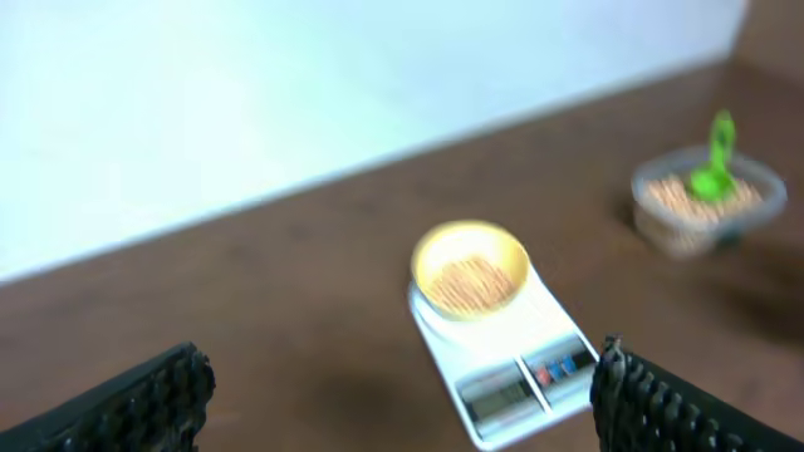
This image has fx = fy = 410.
Input: How far forward, along the gripper's axis, is the scale seen at (515,358) from the tips of the jaws?
1) 16 centimetres 2) 25 centimetres
Output: 2
Input: Lateral offset, tool tip to the scale seen at (515,358)?
1) 12 centimetres left 2) 12 centimetres right
Output: 2
Input: In gripper-forward terms, how far away is the yellow bowl seen at (456,240) from the tips?
1) 35 centimetres 2) 52 centimetres
Output: 1
Input: In image terms, is the yellow bowl seen at (456,240) left of the end effector?
1) Yes 2) No
Output: 2
